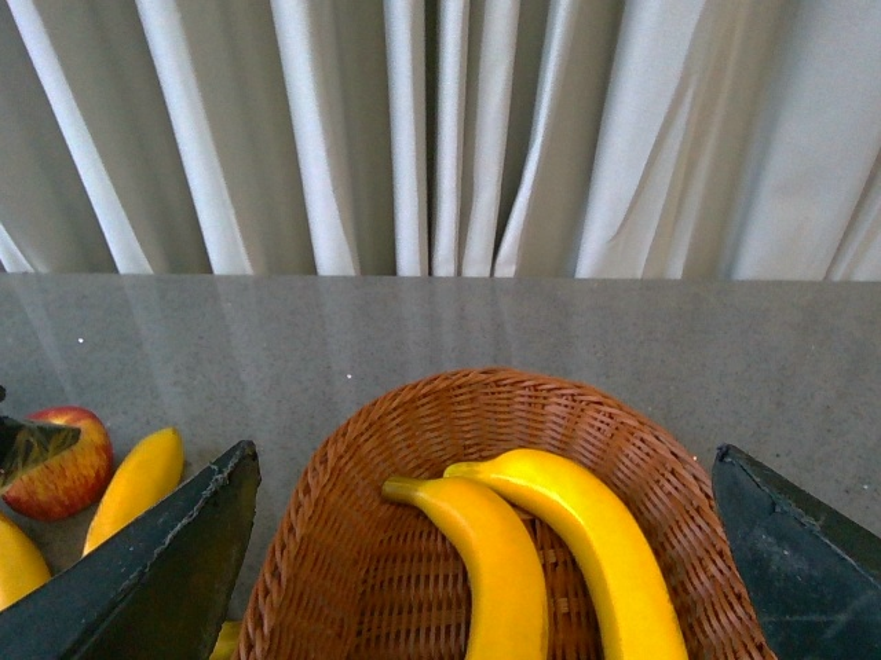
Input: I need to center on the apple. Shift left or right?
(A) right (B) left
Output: (B) left
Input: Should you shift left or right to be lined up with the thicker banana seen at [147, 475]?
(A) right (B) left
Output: (B) left
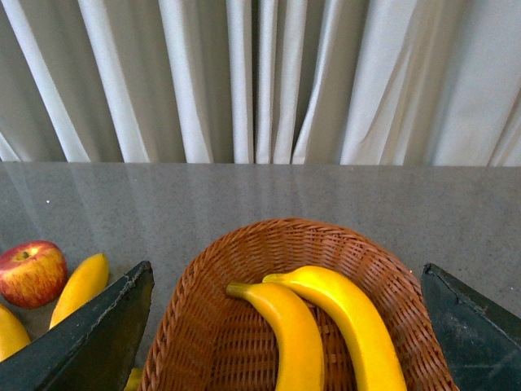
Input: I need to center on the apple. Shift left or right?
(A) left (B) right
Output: (A) left
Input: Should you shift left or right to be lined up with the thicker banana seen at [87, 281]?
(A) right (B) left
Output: (B) left
